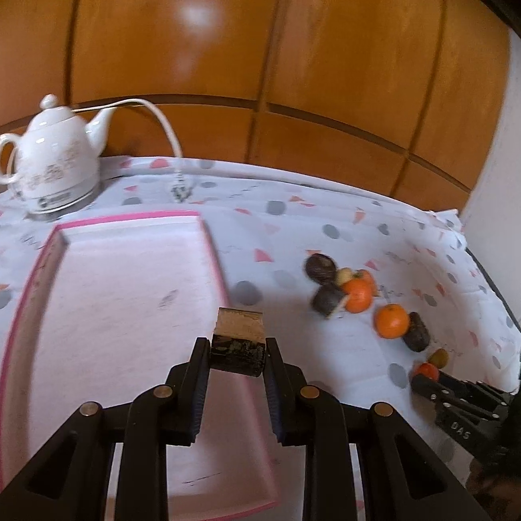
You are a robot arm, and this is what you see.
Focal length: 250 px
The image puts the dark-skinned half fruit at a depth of 11 cm.
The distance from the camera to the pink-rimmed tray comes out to 24 cm.
